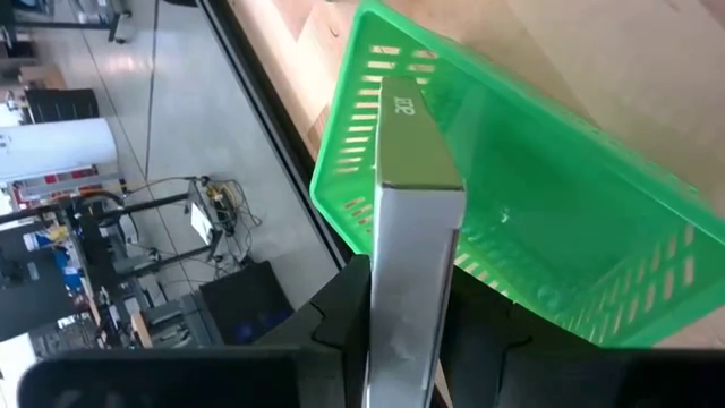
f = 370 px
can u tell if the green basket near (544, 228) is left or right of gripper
Right
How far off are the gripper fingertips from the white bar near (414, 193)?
0.054 meters
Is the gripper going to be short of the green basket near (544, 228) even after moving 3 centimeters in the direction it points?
Yes
